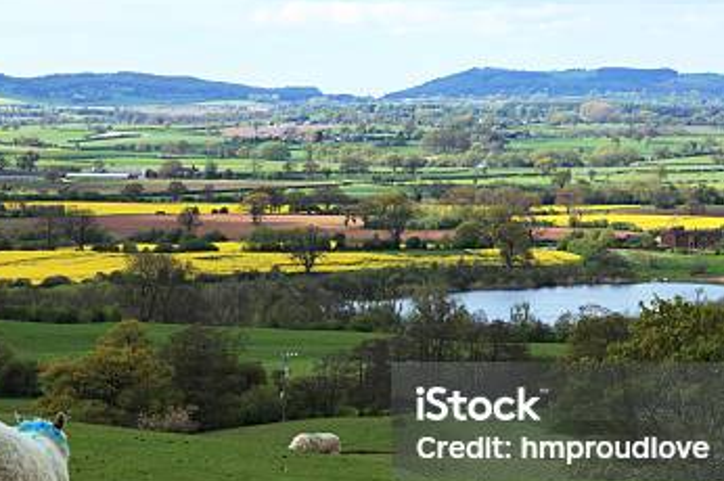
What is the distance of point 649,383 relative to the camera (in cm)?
5063

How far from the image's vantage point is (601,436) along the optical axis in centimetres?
4885

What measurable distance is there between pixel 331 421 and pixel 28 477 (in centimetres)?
4046

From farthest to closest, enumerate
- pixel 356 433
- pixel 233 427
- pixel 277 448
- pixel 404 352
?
pixel 404 352
pixel 233 427
pixel 356 433
pixel 277 448

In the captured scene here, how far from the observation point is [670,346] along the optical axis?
175 ft

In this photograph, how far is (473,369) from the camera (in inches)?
2774

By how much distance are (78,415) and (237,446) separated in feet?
58.6

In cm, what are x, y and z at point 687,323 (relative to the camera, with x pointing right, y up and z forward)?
(1027, -262, 5417)

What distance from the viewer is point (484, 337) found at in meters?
79.7

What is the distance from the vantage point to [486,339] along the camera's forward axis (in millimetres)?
79370

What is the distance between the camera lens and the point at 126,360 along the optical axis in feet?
205

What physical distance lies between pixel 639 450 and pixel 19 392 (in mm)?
30490

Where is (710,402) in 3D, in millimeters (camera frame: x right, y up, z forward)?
(10067, -4699, 49538)

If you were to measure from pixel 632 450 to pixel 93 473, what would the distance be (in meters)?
18.9

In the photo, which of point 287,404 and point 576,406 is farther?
point 287,404

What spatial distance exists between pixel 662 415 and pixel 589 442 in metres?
2.86

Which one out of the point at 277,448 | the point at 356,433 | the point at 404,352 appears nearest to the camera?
the point at 277,448

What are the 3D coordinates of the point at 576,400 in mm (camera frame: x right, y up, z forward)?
(6379, -4772, 50790)

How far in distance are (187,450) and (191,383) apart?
81.0 feet

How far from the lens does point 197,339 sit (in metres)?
68.1

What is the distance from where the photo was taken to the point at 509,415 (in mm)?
51902

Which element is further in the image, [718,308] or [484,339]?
[484,339]

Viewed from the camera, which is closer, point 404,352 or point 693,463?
point 693,463
